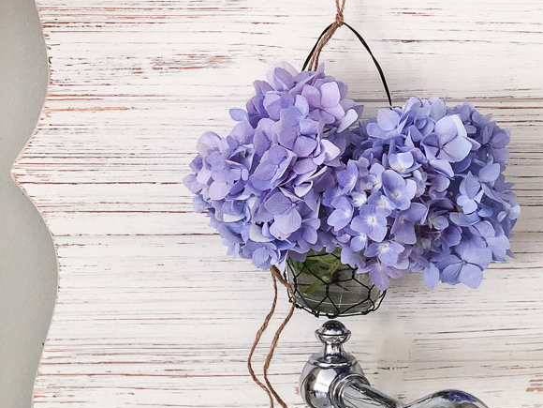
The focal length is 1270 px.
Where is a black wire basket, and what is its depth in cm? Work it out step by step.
Location: (330, 286)
Edge pixels: (286, 272), (379, 302)
Apparent size = √((379 - 286)² + (302 - 272)²) = 98 px
True size ≈ 7.6 cm
Depth = focal length × true size / apparent size = 1270 × 7.6 / 98 = 98.5 cm
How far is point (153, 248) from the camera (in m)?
1.064
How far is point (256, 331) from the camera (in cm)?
107.2
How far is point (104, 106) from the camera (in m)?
1.051
